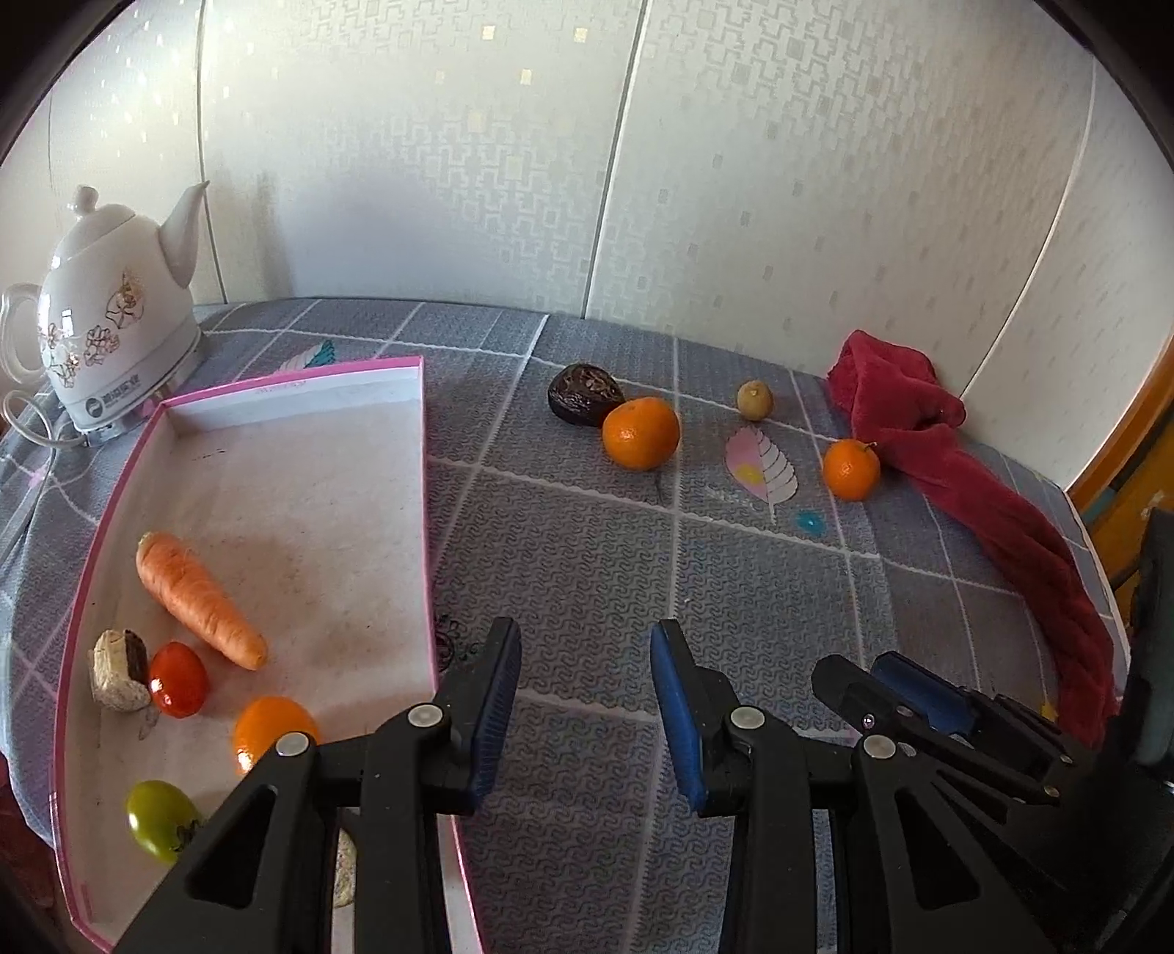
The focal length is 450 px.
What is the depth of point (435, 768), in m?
0.066
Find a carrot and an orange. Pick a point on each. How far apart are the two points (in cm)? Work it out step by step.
Carrot: pixel (213, 627), depth ~ 12.5 cm
Orange: pixel (642, 432), depth ~ 21.7 cm
Gap across the image ~ 18.9 cm
Depth gap = 21.7 - 12.5 = 9.2 cm
Total distance = sqrt(gap across the image**2 + depth gap**2) = sqrt(18.9**2 + 9.2**2) = 21.0 cm
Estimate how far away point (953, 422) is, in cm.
26.4
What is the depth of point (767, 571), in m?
0.209
